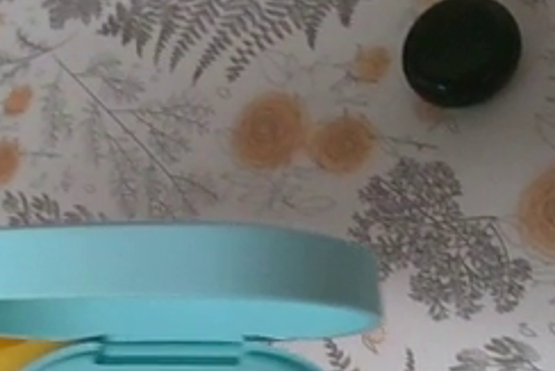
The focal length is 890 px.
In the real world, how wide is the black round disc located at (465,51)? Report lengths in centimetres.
Best guess: 5.0 centimeters.

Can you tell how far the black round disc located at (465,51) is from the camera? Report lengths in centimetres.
Maybe 36.6 centimeters.

